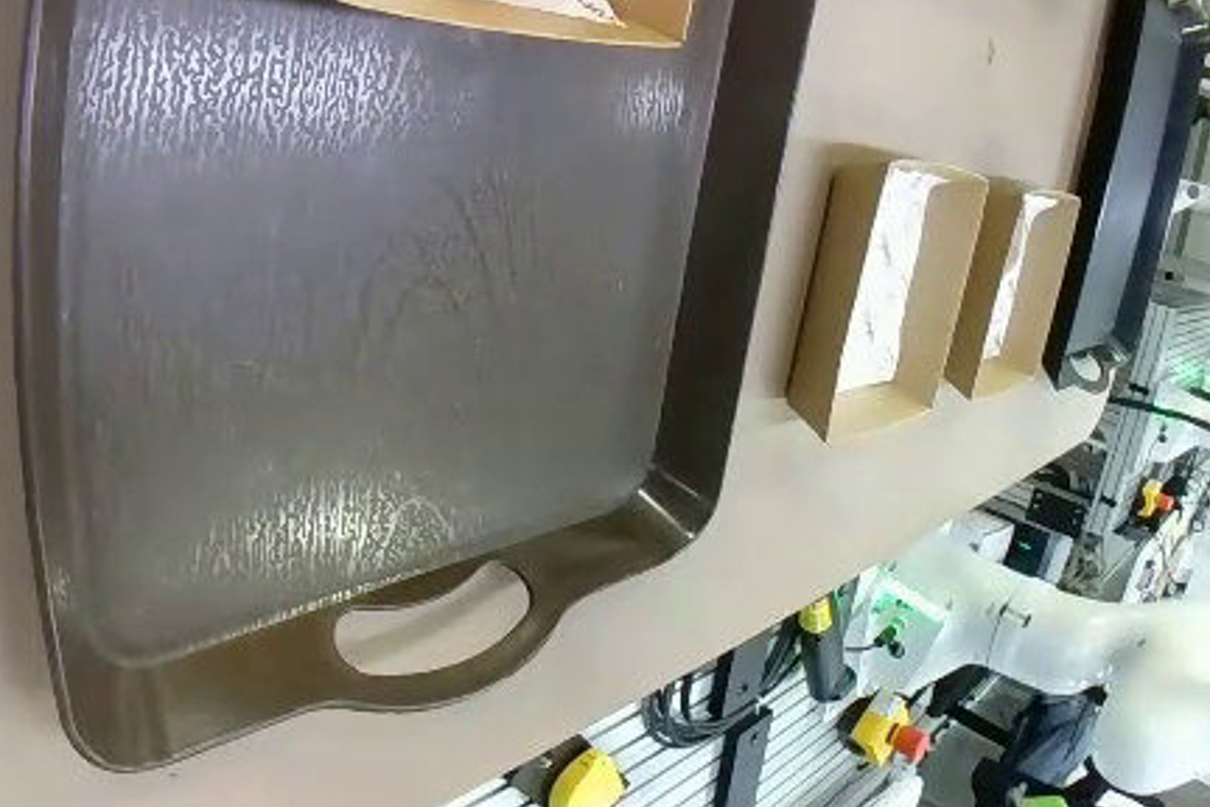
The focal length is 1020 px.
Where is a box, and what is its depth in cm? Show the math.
Pixel: (925, 247)
Edge pixels: (855, 433), (914, 162)
Span in pixels = sqrt((914 - 855)**2 + (433 - 162)**2) = 277 px
True span ~ 15.2 cm
Distance = focal length * true span / span in pixels = 1020 * 15.2 / 277 = 56.0 cm
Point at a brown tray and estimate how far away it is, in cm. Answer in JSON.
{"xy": [385, 318], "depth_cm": 29.3}
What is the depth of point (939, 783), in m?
4.09
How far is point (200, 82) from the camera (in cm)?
21.3
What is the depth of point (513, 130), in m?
0.30
